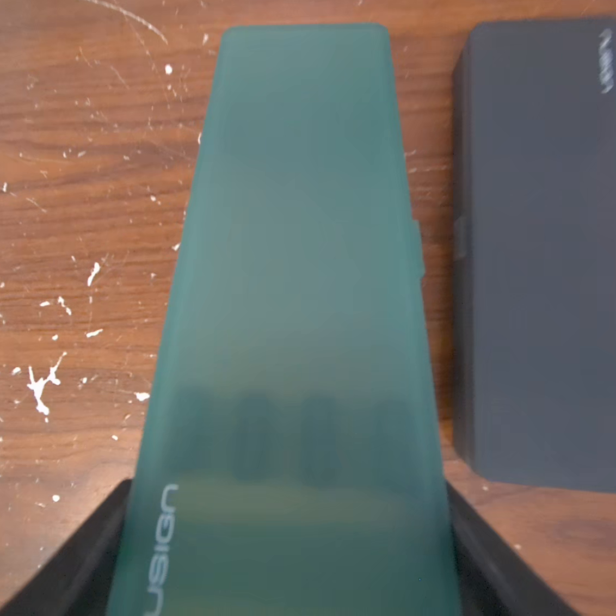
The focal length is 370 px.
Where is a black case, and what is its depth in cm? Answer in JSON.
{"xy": [551, 386], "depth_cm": 15.5}
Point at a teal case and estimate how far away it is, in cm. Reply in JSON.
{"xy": [305, 220], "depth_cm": 10.5}
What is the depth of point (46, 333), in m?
0.21
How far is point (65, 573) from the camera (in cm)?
6.3
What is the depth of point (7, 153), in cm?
23.7
